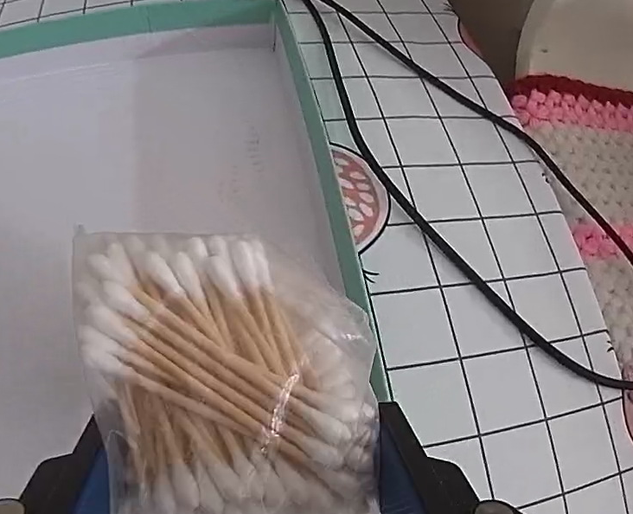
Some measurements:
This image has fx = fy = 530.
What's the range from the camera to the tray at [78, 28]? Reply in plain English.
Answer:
The depth of the tray at [78, 28] is 22.2 cm.
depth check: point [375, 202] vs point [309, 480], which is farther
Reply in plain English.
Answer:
Of the pair point [375, 202] and point [309, 480], the one farther out is point [375, 202].
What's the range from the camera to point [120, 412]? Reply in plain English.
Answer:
The distance from the camera to point [120, 412] is 9.9 cm.
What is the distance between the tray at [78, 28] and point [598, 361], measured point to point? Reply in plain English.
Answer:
The straight-line distance between the tray at [78, 28] and point [598, 361] is 27.7 cm.
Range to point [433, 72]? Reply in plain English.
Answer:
From the lens, point [433, 72] is about 26.5 cm away.
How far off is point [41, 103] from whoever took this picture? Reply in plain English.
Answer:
Point [41, 103] appears at a camera distance of 22.3 cm.
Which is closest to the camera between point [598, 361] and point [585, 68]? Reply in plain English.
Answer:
In this photo, of point [598, 361] and point [585, 68], the one closer to the camera is point [598, 361].
